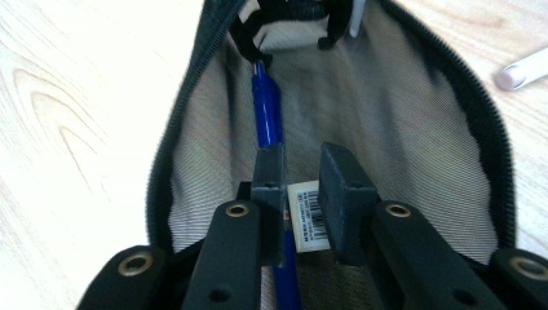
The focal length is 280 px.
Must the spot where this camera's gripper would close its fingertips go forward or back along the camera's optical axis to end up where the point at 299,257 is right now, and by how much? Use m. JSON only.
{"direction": "forward", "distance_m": 0.027}

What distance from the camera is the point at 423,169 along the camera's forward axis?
14.3 centimetres

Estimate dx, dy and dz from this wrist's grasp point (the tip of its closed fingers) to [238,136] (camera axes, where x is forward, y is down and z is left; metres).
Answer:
(0.048, -0.017, 0.029)

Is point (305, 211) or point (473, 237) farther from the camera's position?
point (473, 237)

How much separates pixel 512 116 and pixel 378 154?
0.236ft

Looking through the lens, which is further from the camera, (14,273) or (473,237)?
(14,273)

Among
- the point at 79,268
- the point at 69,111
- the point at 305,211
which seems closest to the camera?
the point at 305,211

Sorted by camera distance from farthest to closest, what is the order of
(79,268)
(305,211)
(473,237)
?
(79,268) → (473,237) → (305,211)

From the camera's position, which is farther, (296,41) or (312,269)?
(296,41)

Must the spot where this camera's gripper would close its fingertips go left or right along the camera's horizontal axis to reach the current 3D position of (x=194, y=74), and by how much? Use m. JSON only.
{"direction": "left", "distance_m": 0.033}

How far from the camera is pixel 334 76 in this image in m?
0.166

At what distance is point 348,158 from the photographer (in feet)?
0.295

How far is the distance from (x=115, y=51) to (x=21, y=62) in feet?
0.245

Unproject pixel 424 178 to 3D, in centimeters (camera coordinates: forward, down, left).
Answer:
(14.2, 1.2, -7.7)

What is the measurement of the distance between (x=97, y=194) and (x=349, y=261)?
151 mm

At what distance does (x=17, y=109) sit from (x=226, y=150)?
0.158m

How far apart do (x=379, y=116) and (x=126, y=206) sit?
0.496 ft

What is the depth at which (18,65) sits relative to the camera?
0.203m

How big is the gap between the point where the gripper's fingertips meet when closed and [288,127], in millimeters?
52

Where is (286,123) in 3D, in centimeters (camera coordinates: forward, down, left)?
(16.1, -1.8, -0.7)

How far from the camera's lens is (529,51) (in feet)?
0.507

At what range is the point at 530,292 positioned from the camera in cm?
5.1

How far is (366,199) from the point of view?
74 millimetres

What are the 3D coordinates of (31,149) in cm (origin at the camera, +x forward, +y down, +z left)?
(18.0, -0.3, 15.6)

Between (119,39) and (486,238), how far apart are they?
25.0cm

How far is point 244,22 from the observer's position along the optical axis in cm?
14.8

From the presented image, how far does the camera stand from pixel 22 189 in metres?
0.172
